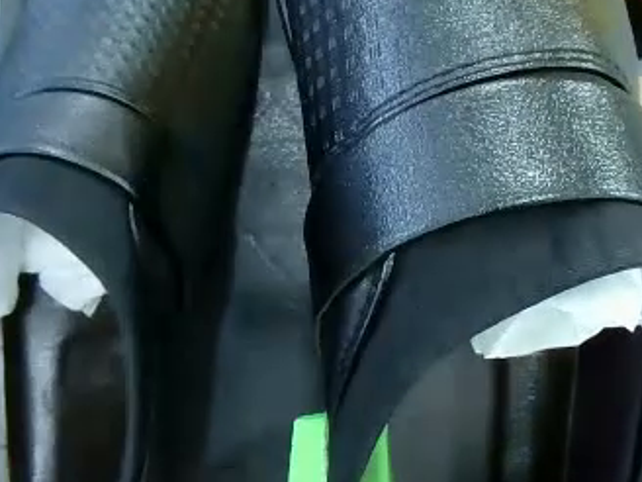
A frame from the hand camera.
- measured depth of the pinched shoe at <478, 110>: 104 millimetres
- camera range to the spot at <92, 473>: 200 millimetres
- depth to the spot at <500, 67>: 106 millimetres
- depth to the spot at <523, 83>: 105 millimetres
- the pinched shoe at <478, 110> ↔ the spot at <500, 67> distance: 8 millimetres
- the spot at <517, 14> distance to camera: 109 millimetres
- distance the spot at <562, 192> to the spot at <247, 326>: 168 millimetres
